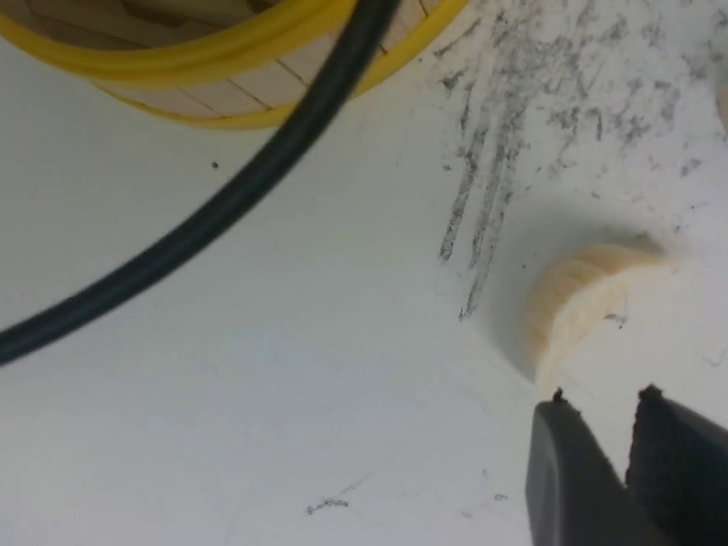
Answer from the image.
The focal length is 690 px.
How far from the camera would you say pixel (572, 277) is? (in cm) 21.3
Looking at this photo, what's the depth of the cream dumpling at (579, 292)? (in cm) 20.9
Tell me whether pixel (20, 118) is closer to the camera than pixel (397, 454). nope
